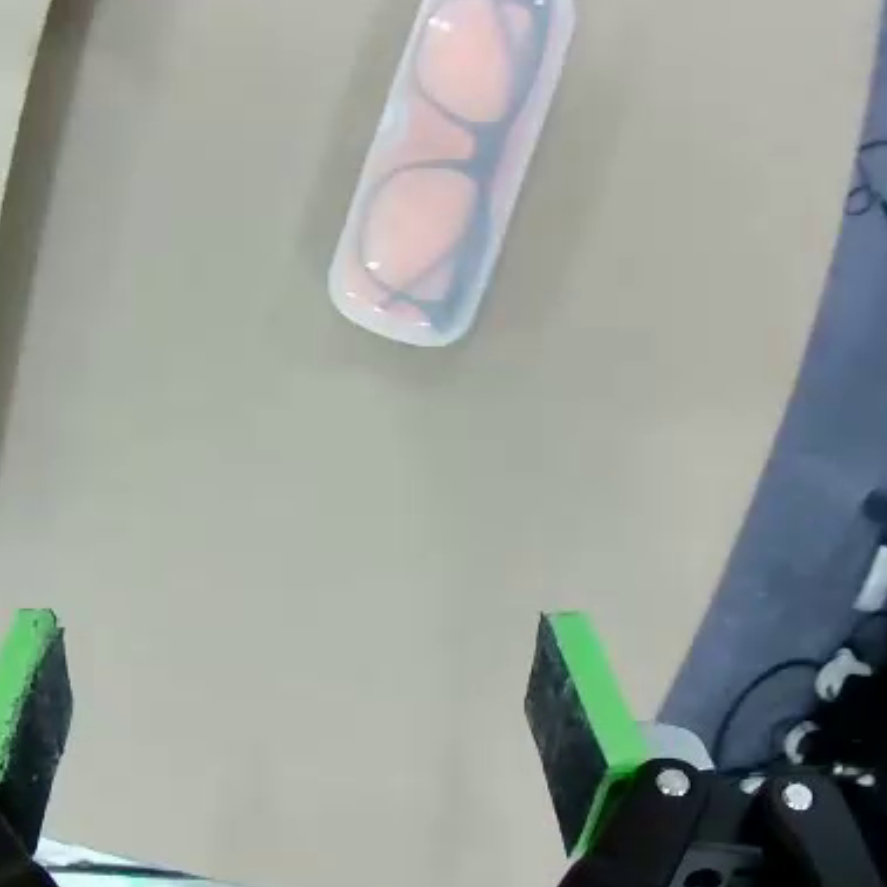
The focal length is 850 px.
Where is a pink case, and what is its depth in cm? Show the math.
Pixel: (455, 146)
Endpoints: (380, 122), (526, 173)
Size in pixels = √((526 − 380)² + (173 − 122)²) = 155 px
True size ≈ 6.5 cm
Distance from the camera = focal length × true size / size in pixels = 850 × 6.5 / 155 = 35.6 cm
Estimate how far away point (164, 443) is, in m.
0.37
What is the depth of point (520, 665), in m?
0.40
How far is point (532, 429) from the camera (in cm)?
36.7
